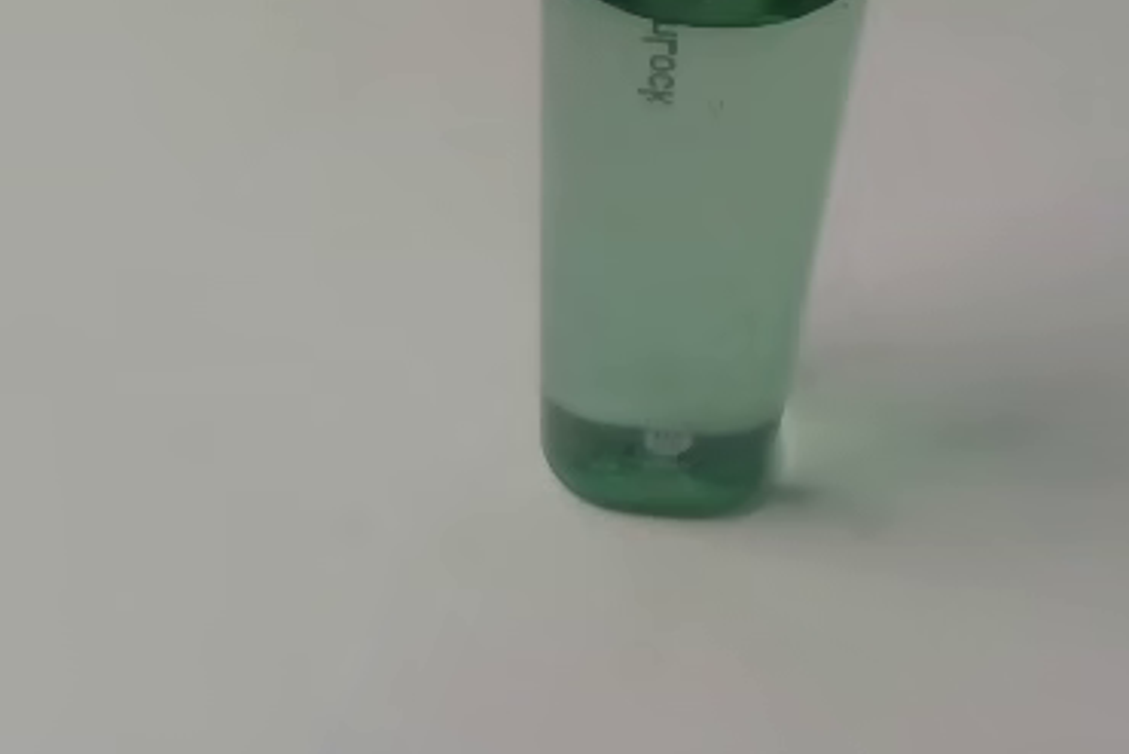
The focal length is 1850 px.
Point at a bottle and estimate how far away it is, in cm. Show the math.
Position in the image: (691, 236)
Endpoints: (540, 154), (832, 166)
Size in the image = √((832 − 540)² + (166 − 154)²) = 292 px
True size ≈ 6.1 cm
Depth = focal length × true size / size in the image = 1850 × 6.1 / 292 = 38.6 cm
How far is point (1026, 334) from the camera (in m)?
0.510
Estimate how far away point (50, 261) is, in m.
0.527
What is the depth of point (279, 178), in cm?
55.4
